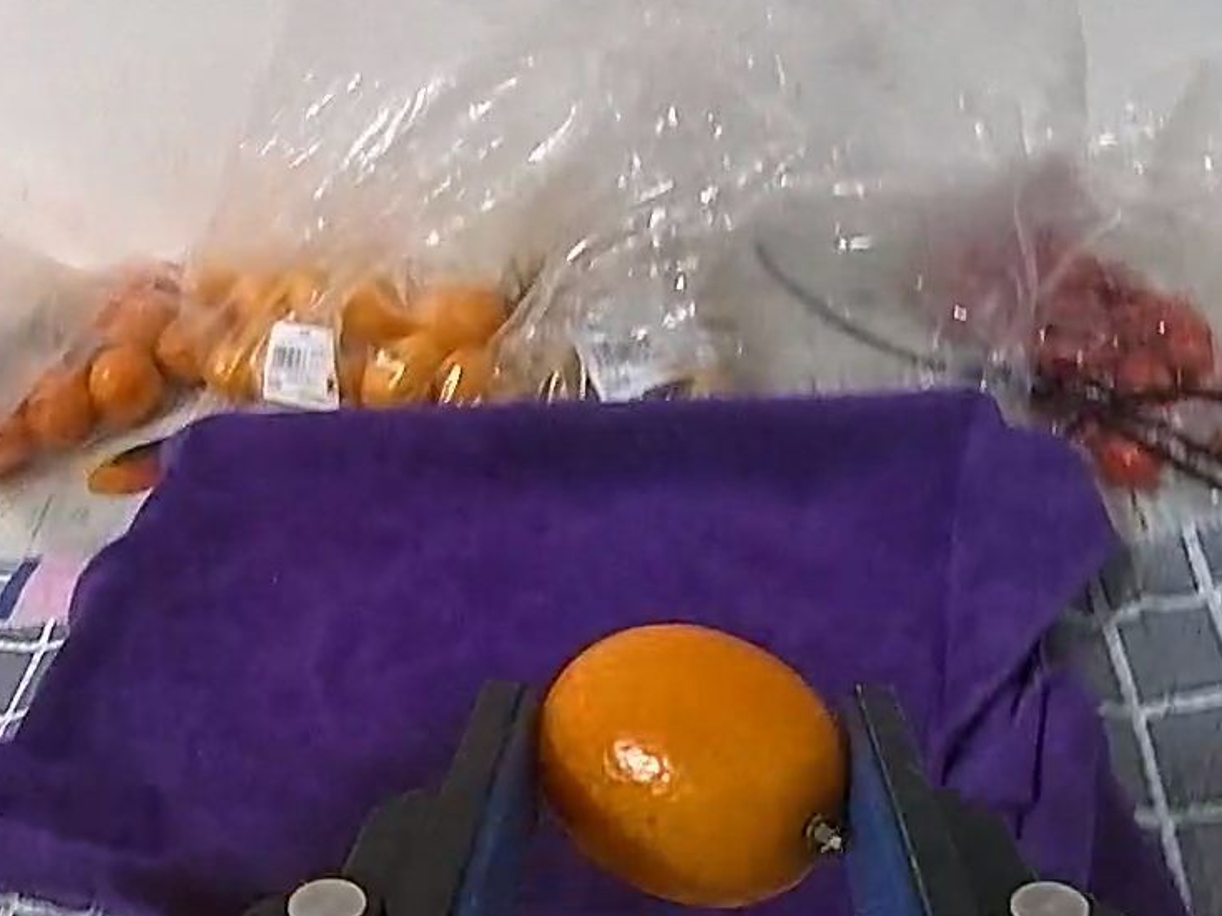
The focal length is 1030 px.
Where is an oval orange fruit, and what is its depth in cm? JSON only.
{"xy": [690, 760], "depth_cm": 10.3}
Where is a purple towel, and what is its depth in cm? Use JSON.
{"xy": [275, 655], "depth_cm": 34.7}
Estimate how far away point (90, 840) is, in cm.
27.3
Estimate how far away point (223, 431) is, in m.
0.40
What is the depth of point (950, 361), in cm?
37.6
